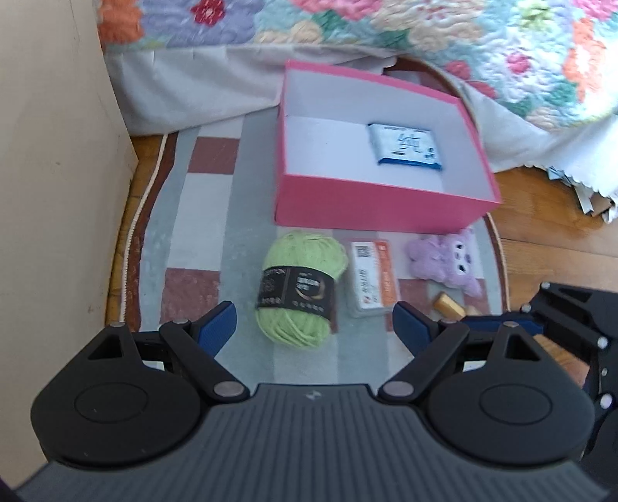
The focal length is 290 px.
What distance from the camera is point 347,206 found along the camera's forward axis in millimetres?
309

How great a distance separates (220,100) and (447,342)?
411mm

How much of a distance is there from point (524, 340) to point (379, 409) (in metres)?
0.054

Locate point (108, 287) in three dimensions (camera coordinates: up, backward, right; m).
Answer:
(-0.058, -0.271, -0.236)

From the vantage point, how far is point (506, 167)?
474 mm

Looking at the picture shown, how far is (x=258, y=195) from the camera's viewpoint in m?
0.360

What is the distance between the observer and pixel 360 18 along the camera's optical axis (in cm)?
31.3

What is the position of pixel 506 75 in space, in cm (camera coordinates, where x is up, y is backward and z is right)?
(24.8, -31.3, 29.8)

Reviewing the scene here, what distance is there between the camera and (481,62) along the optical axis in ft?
1.040

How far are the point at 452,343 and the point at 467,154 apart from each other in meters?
0.383

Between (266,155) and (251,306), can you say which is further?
(266,155)

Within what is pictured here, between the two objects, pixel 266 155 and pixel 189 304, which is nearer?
pixel 189 304

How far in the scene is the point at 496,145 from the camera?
0.430 metres

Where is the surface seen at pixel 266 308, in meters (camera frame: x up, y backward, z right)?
(-0.062, -0.247, -0.040)

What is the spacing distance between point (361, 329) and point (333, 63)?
39.4 cm

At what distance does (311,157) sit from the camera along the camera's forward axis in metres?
0.401

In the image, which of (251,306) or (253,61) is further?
(253,61)

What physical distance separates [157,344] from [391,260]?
0.285 metres

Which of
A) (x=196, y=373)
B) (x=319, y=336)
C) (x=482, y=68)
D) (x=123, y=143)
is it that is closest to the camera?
(x=196, y=373)

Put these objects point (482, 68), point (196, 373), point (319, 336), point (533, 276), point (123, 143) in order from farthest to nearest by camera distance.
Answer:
point (533, 276) → point (482, 68) → point (123, 143) → point (319, 336) → point (196, 373)

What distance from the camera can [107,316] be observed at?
258 mm

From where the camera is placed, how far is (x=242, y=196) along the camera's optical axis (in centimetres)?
35.5

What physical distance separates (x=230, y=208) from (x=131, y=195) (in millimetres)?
140
